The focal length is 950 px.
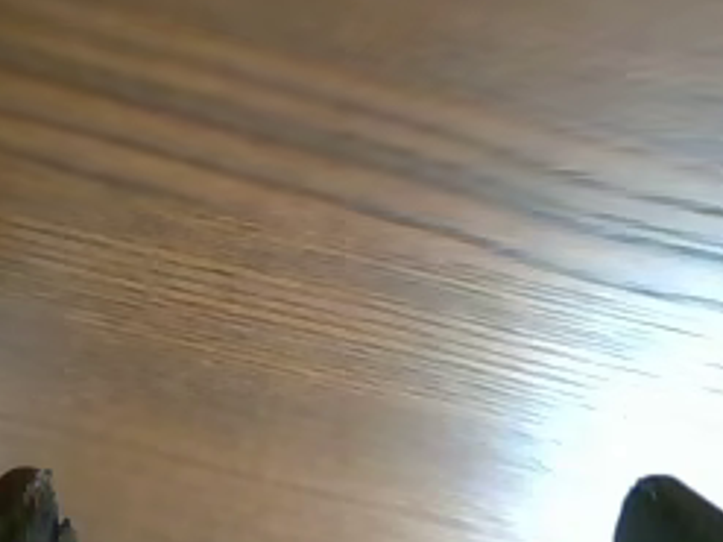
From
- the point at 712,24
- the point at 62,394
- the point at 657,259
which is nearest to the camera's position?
the point at 712,24

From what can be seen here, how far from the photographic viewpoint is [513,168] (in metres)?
0.191

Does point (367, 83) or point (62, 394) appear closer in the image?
point (367, 83)

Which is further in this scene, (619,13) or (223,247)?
(223,247)

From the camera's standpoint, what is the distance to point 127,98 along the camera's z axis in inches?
7.50

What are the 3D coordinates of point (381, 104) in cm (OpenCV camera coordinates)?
(0.4, -3.3, 18.7)

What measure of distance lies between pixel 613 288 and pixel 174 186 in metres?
0.095

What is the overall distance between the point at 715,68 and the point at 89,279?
138mm

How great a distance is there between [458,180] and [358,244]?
26 millimetres

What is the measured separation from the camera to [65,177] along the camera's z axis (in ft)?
0.656

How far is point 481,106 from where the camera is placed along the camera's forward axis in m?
0.186

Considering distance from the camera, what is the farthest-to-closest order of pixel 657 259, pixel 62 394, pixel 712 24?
pixel 62 394
pixel 657 259
pixel 712 24

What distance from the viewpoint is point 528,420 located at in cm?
22.0

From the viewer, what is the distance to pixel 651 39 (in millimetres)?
177

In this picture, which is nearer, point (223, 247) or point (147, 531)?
point (223, 247)

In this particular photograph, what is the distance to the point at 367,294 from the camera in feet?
0.681

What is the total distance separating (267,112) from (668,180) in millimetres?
81

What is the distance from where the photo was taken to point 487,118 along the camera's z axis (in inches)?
7.36

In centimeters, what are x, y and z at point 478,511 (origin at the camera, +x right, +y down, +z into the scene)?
(2.8, 5.6, 23.3)

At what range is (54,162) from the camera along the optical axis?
0.199 m

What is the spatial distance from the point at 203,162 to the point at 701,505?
134 mm

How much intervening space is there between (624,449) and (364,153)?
0.092 meters

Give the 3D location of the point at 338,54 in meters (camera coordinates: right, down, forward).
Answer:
(-0.005, -0.043, 0.183)
